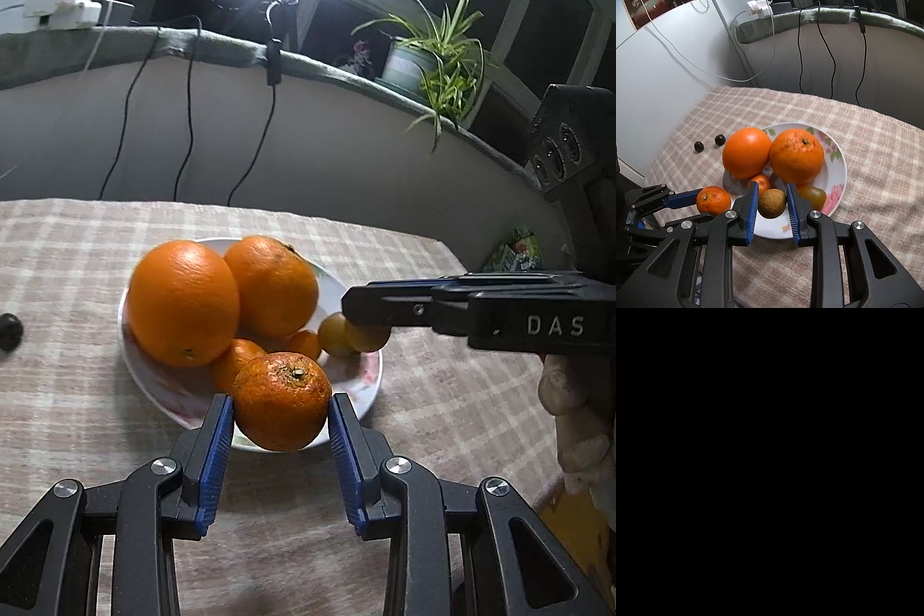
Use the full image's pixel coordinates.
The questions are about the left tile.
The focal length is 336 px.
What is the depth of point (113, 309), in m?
0.222
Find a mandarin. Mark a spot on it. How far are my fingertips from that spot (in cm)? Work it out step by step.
Where the fingertips would meet: at (281, 404), depth ≈ 13.1 cm
Mandarin: at (282, 409), depth ≈ 10.8 cm
Forward = object depth − fingertip depth = 10.8 − 13.1 = -2.3 cm
Right of the fingertips ≈ 0.1 cm
Down from the fingertips ≈ -0.4 cm
Straight-line distance = √(forward² + right² + down²) = √((-2.3)² + 0.1² + (-0.4)²) = 2.3 cm
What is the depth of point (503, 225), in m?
0.683
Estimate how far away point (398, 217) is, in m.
0.606
